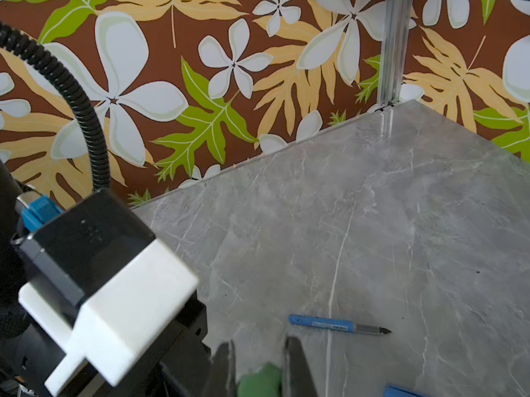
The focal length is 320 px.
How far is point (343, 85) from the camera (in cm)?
75.0
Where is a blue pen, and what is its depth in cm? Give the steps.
Pixel: (301, 320)
Opposite edges: (288, 318), (390, 332)
Size in pixels = sqrt((390 - 288)**2 + (332 - 318)**2) = 103 px
Real size ~ 12.3 cm
Depth = focal length * real size / size in pixels = 320 * 12.3 / 103 = 38.2 cm
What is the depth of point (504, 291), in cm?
39.9
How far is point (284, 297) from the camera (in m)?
0.45
